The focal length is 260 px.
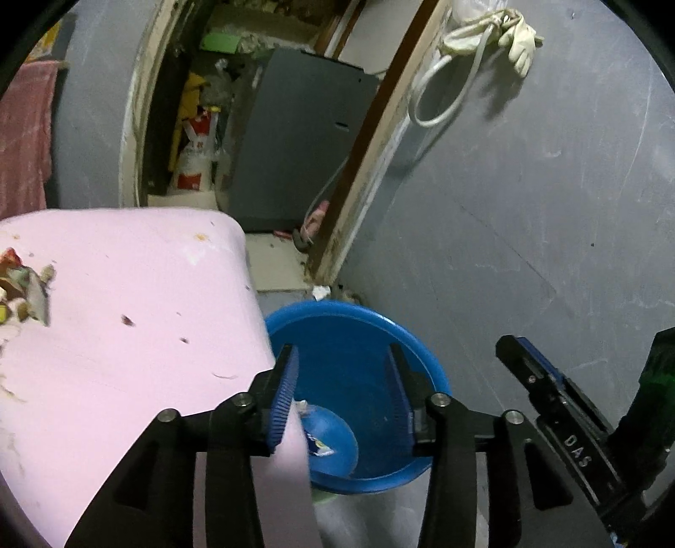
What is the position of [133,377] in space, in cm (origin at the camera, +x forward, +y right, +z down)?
(11.3, -12.5, 5.7)

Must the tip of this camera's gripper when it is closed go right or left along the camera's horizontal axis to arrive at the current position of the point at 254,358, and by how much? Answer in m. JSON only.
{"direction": "left", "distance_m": 0.057}

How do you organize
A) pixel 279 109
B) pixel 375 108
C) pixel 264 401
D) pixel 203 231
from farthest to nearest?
pixel 279 109
pixel 375 108
pixel 203 231
pixel 264 401

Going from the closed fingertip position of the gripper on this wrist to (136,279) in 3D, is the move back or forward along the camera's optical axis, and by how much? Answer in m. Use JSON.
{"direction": "forward", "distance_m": 0.038}

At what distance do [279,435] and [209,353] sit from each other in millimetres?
101

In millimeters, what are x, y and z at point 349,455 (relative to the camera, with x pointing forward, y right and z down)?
(437, 20, 345)

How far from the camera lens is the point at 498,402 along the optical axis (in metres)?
0.536

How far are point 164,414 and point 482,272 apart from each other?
2.257 ft

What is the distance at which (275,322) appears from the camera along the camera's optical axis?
325 mm

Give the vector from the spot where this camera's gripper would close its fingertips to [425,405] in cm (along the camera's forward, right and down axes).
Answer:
(-5.5, 2.9, 0.5)

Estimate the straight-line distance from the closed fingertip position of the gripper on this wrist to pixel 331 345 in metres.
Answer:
0.292

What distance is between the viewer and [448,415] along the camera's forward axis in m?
0.068

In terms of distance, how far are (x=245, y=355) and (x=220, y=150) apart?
4.919ft

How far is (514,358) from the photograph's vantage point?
0.137 meters

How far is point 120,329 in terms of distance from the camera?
0.131m

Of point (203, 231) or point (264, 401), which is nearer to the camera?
point (264, 401)

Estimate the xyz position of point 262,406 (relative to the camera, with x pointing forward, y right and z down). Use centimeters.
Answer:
(7.6, -2.5, 4.0)

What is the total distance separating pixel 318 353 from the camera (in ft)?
1.388

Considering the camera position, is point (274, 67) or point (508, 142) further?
point (274, 67)

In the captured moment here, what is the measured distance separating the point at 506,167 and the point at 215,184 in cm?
142.1

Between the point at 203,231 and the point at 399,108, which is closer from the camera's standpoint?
the point at 203,231

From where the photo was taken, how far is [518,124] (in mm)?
449

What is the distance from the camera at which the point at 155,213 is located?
245 millimetres

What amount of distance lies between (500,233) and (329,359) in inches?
19.89

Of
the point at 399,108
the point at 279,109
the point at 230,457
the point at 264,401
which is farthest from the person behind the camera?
the point at 279,109

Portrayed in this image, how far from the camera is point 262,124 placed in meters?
0.818
